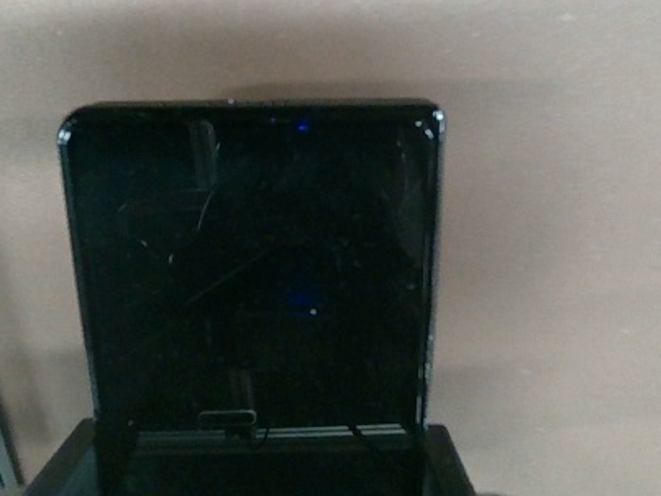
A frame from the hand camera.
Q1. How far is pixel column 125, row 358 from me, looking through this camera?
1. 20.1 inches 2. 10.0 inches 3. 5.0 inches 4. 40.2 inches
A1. 3

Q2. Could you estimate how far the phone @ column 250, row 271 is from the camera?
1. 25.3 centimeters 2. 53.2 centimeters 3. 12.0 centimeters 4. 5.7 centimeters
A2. 3

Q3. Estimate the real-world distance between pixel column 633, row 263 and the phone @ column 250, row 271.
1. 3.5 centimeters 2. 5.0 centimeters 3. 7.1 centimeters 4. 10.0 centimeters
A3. 4

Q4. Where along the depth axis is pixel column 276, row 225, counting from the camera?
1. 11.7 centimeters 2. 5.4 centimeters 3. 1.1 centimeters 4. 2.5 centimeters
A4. 1

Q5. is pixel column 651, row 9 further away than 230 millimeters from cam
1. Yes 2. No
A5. 2

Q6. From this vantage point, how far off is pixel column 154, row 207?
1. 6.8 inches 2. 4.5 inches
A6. 2

